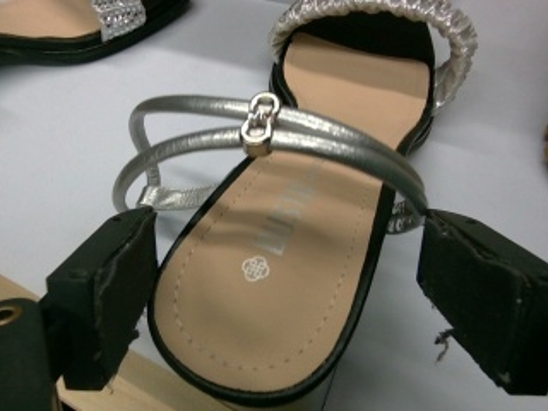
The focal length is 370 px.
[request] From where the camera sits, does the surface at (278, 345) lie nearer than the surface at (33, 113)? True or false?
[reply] True
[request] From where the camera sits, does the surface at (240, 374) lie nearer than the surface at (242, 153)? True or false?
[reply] True
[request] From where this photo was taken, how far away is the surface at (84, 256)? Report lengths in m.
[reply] About 0.068 metres
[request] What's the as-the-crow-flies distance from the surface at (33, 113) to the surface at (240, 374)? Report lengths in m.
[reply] About 0.206 metres
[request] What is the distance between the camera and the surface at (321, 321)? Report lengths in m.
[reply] About 0.086 metres
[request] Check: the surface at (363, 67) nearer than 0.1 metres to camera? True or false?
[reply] False
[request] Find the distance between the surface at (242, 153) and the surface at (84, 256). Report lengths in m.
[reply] About 0.123 metres
